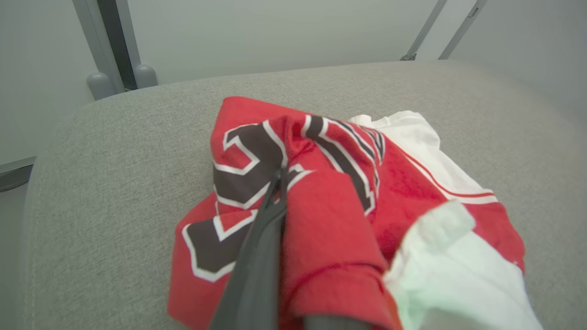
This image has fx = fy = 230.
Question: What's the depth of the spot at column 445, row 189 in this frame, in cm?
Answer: The spot at column 445, row 189 appears at a camera distance of 19.5 centimeters.

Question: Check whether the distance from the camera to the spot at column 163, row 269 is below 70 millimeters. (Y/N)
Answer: N

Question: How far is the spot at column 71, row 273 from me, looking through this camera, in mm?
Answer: The distance between the lens and the spot at column 71, row 273 is 125 millimeters.

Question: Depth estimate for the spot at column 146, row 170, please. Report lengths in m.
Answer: Relative to the camera, the spot at column 146, row 170 sits at a depth of 0.170 meters.

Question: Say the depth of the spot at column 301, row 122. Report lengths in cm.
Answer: The estimated depth of the spot at column 301, row 122 from the camera is 9.1 centimeters.

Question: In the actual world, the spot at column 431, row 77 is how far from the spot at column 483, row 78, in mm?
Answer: The actual distance between the spot at column 431, row 77 and the spot at column 483, row 78 is close to 191 millimeters.

